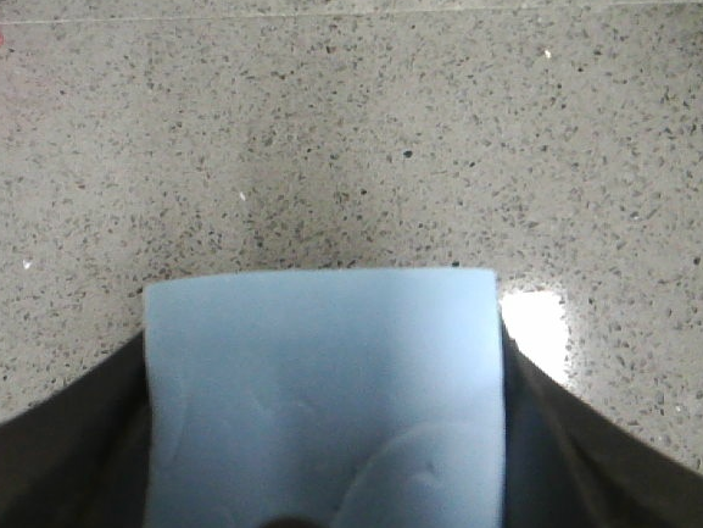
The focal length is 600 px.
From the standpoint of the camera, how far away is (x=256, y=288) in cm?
9.2

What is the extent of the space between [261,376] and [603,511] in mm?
48

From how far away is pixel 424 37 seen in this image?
0.243 meters

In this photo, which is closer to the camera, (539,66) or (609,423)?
(609,423)

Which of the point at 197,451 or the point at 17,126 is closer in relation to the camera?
the point at 197,451

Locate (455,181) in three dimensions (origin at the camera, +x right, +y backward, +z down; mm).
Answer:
(40, -232, -32)

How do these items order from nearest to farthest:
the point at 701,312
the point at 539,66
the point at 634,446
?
1. the point at 634,446
2. the point at 701,312
3. the point at 539,66

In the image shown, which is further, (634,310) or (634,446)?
(634,310)

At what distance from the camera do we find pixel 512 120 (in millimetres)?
233

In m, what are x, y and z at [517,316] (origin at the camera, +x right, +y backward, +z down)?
(0.060, -0.221, 0.019)

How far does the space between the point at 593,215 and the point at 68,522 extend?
201 mm

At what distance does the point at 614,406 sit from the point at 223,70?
0.199 m

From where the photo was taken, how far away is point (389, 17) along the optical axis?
246 mm

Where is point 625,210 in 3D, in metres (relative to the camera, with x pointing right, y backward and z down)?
(0.101, -0.223, -0.020)

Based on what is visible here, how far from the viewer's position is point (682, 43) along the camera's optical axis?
0.231 meters

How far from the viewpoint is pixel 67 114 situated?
0.833 ft

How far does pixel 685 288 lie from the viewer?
217 millimetres

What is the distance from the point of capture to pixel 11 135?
10.04 inches

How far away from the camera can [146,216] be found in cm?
24.2

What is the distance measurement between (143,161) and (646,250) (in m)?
0.199

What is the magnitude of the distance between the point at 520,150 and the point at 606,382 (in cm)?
8.9

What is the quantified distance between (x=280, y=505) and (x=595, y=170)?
0.608ft

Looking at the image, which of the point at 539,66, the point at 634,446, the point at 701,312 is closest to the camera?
the point at 634,446
